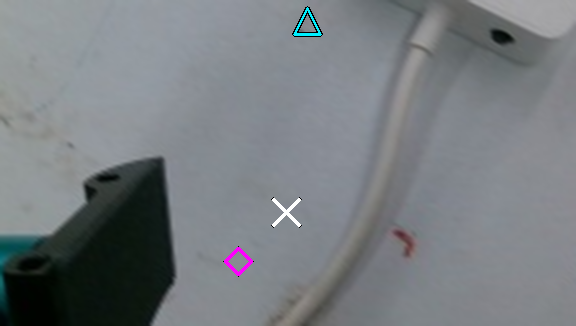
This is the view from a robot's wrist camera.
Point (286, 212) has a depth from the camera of 21.7 cm.
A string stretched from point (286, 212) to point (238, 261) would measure 2.7 cm.
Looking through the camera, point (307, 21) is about 22.5 cm away.
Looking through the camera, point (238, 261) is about 21.7 cm away.
